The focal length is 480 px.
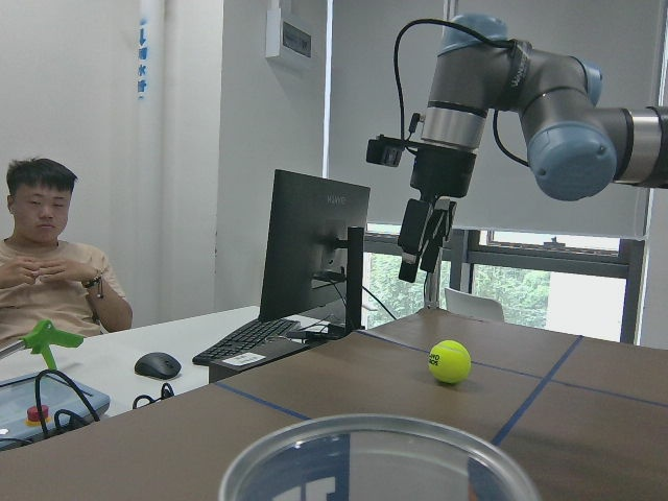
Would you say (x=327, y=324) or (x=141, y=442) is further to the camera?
(x=327, y=324)

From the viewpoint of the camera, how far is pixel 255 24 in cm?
244.1

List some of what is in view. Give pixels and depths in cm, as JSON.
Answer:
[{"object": "seated person", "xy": [47, 260], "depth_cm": 157.9}, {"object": "monitor", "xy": [313, 244], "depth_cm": 113.1}, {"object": "ball", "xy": [449, 362], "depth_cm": 77.2}]

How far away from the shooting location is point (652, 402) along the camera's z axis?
0.753m

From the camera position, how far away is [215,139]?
2.303 m

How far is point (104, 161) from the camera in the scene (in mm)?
2497

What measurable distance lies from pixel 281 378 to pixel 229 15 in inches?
81.51

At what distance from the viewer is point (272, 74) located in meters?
2.575

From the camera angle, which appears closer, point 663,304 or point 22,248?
point 22,248

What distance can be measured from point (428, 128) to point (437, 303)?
2.836 ft

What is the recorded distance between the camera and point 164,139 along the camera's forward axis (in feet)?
8.111

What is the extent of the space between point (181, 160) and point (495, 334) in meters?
1.846

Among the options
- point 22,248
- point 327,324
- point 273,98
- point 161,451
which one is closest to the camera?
point 161,451

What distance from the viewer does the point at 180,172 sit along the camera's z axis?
2426 millimetres

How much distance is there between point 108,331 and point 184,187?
3.202 feet

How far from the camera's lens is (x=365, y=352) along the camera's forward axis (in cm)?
93.0

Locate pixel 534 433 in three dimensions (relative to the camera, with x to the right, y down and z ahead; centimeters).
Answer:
(25.9, 23.4, 62.5)

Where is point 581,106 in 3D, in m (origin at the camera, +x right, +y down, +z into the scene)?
(0.259, -0.153, 0.506)
